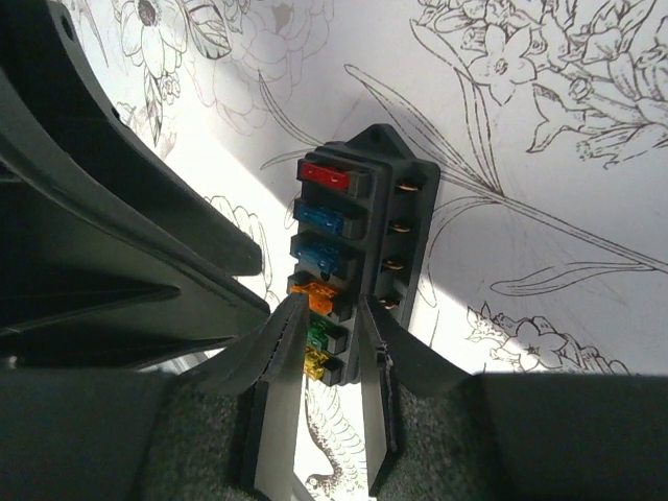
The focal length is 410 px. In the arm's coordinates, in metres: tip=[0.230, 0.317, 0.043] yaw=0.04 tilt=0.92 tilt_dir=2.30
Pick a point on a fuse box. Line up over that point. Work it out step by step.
Fuse box: at (365, 203)
Going straight down, the gripper lands at: (329, 299)
Offset right in the picture ≈ 0.012 m
Offset up in the picture ≈ 0.036 m
Picture right, in the arm's axes = (cos(yaw), sin(yaw)) = (cos(0.04), sin(0.04)) = (0.999, 0.040)
Picture up, in the arm's axes = (-sin(yaw), cos(yaw)) = (-0.040, 0.999)
Move = offset right · picture right + offset up · picture up = 0.012 · (0.999, 0.040) + 0.036 · (-0.040, 0.999) = (0.011, 0.036) m
Goal = tip + move = (0.230, 0.317) + (0.011, 0.036) = (0.241, 0.353) m
Distance to move = √(0.011² + 0.036²) = 0.038 m
Lined up to begin with (within 0.02 m)? 0.038 ≥ 0.02, so no
